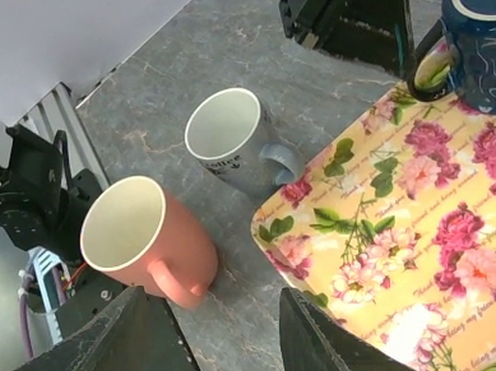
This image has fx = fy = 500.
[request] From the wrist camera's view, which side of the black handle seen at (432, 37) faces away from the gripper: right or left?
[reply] right
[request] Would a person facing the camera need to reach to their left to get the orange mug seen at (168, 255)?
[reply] no
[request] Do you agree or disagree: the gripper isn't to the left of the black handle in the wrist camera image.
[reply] disagree
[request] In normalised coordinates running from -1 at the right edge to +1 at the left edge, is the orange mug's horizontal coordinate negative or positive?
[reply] positive
